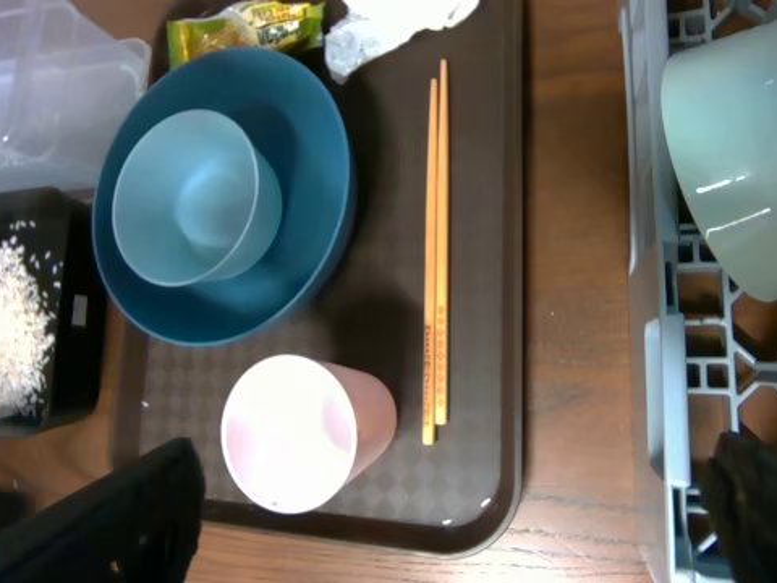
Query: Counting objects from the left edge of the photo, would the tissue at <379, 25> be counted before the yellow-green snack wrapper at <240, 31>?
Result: no
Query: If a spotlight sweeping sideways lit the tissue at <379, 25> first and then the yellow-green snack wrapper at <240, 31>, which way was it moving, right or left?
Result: left
